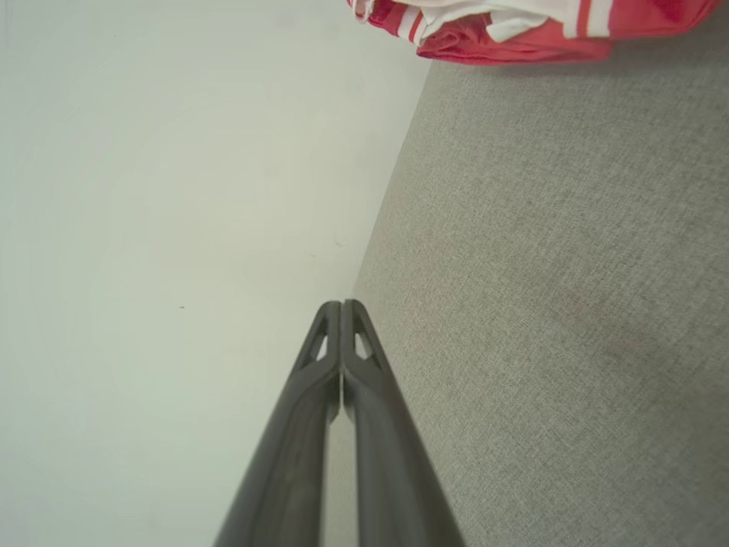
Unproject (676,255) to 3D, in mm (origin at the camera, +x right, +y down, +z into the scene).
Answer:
(116, -7, 140)

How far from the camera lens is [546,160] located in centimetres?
21.5

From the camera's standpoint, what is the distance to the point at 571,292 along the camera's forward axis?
0.178 m

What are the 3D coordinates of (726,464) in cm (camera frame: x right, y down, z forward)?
(11.5, 6.0, 11.1)

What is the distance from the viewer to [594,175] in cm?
18.3

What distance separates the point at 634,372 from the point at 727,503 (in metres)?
0.049

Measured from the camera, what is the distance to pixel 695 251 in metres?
0.135

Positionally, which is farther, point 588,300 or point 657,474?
point 588,300

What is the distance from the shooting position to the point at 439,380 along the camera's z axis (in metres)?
0.259

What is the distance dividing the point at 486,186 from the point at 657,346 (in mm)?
151

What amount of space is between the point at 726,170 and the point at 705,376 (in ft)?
0.237

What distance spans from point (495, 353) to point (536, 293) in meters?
0.042

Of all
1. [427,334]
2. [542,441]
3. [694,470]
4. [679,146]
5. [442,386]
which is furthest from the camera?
[427,334]

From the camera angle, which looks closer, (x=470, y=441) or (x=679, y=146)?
(x=679, y=146)

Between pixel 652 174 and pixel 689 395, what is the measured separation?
8.8 centimetres

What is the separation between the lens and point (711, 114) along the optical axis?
0.460 feet

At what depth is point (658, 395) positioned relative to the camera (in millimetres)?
134

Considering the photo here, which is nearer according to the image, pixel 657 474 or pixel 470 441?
pixel 657 474

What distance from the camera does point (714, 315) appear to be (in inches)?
4.91

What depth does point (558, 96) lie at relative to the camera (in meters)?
0.221

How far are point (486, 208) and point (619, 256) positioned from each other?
0.105 metres

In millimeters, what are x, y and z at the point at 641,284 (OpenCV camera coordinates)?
(110, 5, 150)

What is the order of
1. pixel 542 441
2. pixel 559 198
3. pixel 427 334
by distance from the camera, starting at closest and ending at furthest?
pixel 542 441 < pixel 559 198 < pixel 427 334
